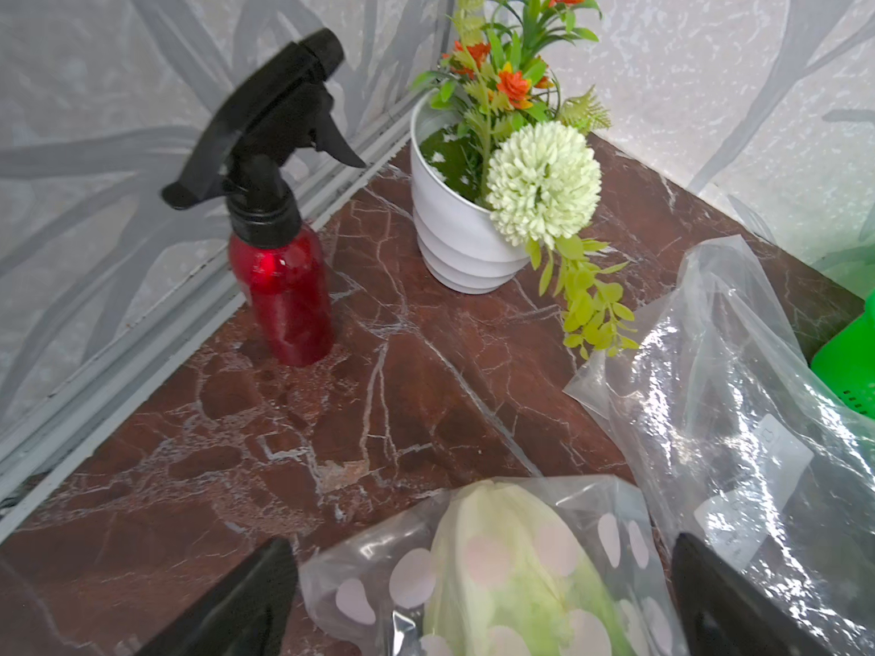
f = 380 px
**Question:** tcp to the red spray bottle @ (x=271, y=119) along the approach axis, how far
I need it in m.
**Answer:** 0.11 m.

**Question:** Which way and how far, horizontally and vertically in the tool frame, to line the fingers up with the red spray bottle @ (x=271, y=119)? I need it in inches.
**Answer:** Left 3 in; up 4 in.

